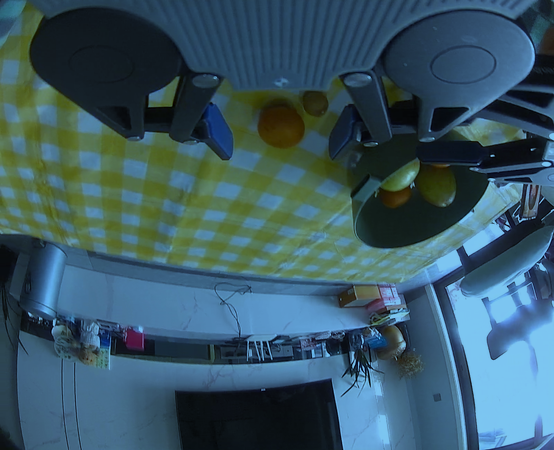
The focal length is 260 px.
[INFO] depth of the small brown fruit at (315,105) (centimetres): 22.5
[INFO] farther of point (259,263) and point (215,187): point (259,263)
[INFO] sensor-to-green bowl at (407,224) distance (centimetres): 35.9
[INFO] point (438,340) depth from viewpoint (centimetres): 208.3
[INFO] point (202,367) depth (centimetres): 149.6
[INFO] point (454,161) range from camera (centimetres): 15.3
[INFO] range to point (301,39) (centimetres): 4.2
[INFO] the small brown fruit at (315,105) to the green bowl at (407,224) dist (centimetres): 23.8
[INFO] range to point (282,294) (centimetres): 183.7
